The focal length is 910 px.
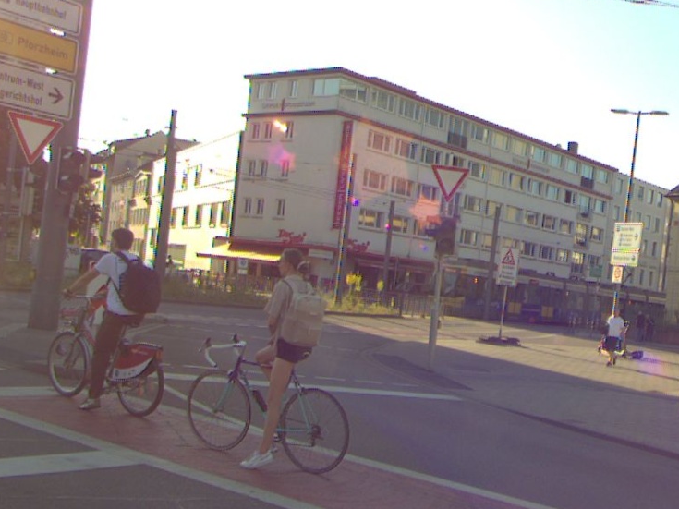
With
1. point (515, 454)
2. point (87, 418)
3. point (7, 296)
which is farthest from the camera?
point (7, 296)

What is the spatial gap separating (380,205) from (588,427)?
58.0 meters

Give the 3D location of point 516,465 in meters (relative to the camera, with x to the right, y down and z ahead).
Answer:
(1.80, 2.05, 9.00)

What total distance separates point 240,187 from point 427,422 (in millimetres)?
63324

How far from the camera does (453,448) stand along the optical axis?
9.64 m

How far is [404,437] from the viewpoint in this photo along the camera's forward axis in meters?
10.1

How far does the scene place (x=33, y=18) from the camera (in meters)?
15.4

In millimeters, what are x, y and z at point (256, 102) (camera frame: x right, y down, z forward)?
(-6036, -11279, 73309)

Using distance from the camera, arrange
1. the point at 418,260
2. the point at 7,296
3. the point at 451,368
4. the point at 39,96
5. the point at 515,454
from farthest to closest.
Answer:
the point at 418,260, the point at 7,296, the point at 451,368, the point at 39,96, the point at 515,454

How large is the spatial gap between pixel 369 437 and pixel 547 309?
5240 cm

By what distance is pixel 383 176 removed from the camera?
70.5 meters

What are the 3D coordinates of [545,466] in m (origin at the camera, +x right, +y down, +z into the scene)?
(2.13, 2.11, 9.13)

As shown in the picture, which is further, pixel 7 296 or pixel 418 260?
pixel 418 260

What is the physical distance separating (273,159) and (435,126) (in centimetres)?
1334

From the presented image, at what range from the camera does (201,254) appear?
232 feet

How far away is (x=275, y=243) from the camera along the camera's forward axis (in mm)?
67543

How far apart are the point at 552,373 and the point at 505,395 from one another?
663 cm

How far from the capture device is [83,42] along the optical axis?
58.5 feet

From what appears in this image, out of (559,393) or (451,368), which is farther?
(451,368)

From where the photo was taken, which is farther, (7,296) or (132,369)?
(7,296)

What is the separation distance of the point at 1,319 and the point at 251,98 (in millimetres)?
56352

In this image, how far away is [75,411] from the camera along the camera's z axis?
938cm

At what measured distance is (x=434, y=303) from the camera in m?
53.1
